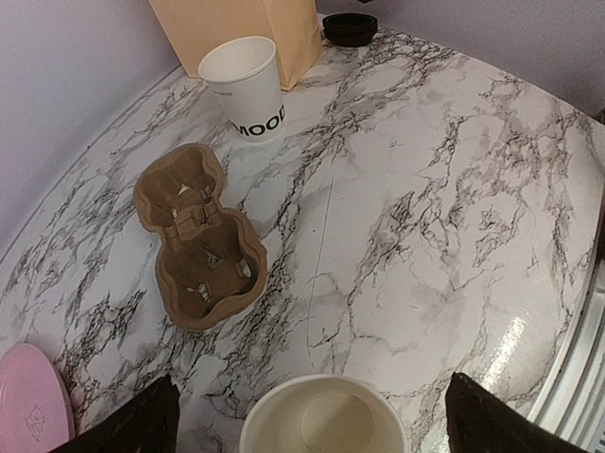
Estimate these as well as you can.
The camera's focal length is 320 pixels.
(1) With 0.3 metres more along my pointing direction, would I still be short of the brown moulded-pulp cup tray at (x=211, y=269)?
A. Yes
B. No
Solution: B
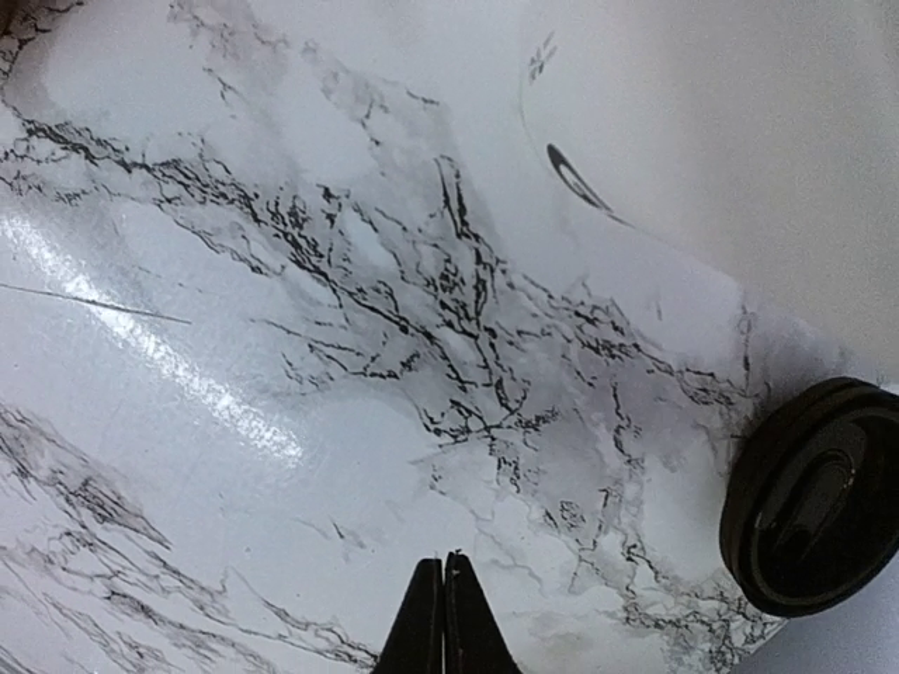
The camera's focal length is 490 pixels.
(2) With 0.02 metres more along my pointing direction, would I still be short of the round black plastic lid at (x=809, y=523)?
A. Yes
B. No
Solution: A
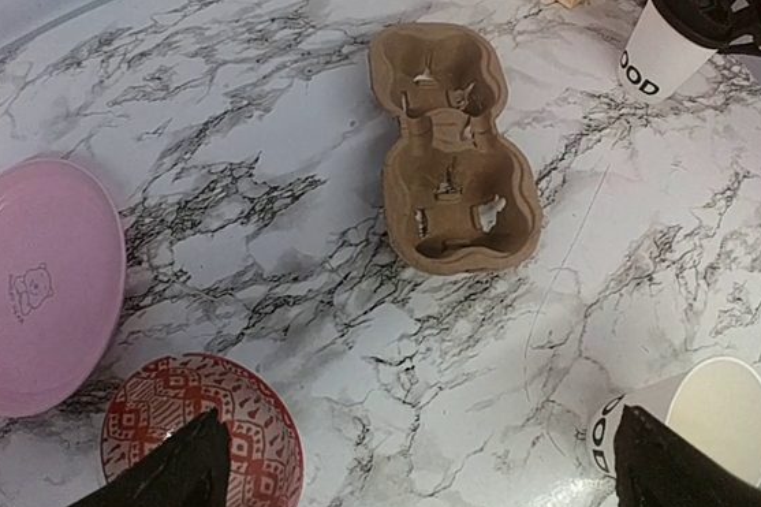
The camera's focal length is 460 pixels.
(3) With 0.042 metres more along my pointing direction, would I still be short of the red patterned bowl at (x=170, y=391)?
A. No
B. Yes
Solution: B
